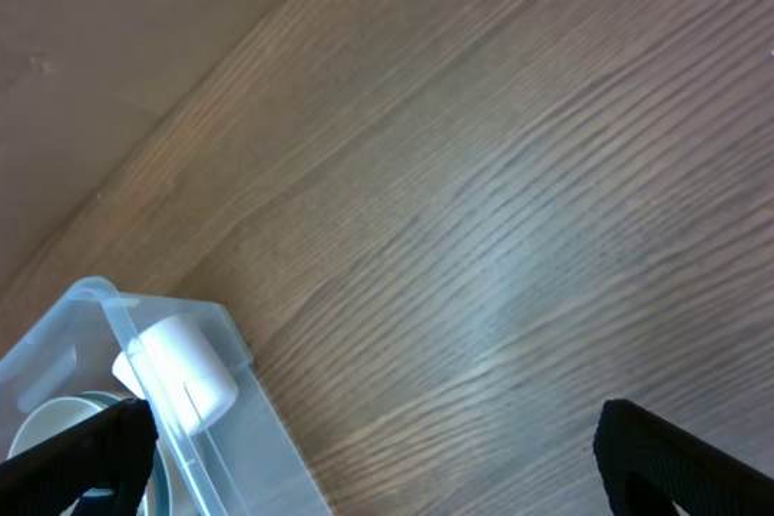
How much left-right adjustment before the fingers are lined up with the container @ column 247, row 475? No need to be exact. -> 0.09 meters to the left
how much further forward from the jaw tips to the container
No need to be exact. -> 0.18 meters
